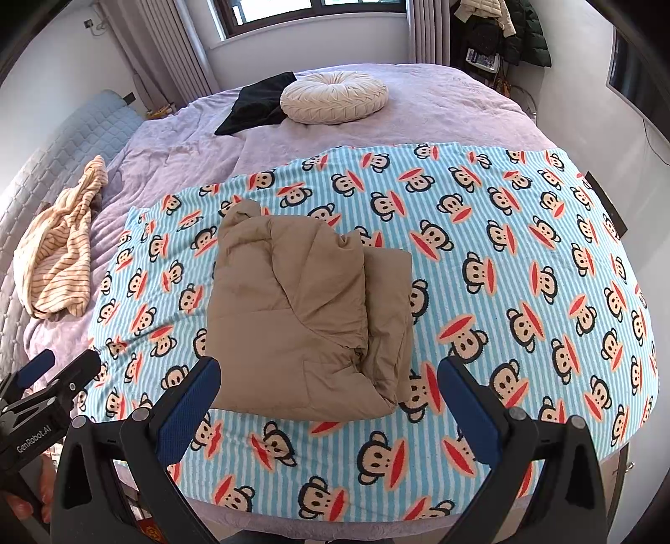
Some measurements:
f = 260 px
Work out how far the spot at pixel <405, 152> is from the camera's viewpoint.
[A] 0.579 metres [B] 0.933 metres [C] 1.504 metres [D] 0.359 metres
A
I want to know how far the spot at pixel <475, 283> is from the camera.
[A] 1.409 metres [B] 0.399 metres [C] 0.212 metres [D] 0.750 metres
B
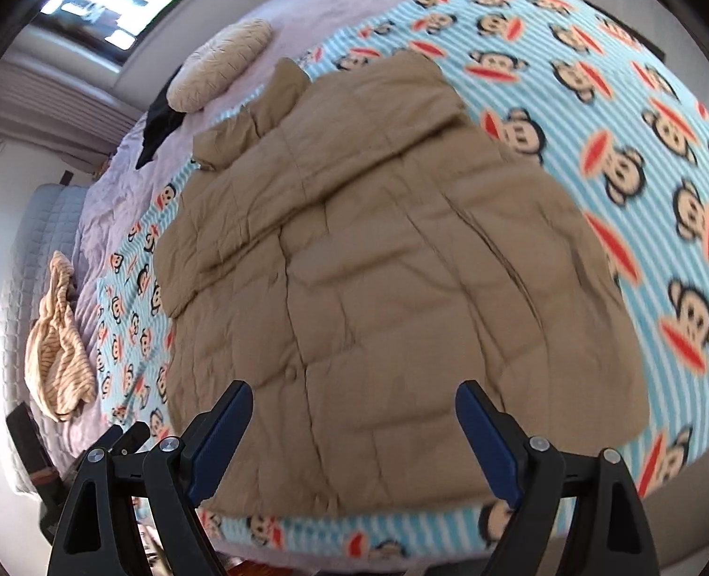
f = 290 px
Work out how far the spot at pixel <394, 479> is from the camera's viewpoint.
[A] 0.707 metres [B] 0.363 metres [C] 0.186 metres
C
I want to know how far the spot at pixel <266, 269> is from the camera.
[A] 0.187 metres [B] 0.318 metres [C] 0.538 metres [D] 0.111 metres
B
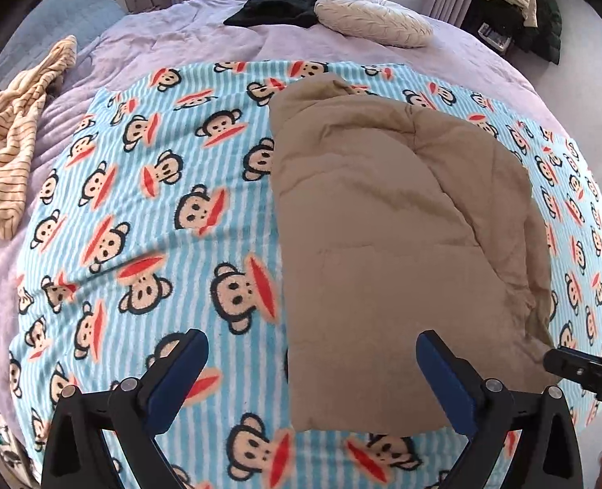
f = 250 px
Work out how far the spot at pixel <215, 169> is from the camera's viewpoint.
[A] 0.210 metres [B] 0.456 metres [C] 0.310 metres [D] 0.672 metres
C
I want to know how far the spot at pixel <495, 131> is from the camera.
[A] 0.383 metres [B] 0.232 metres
A
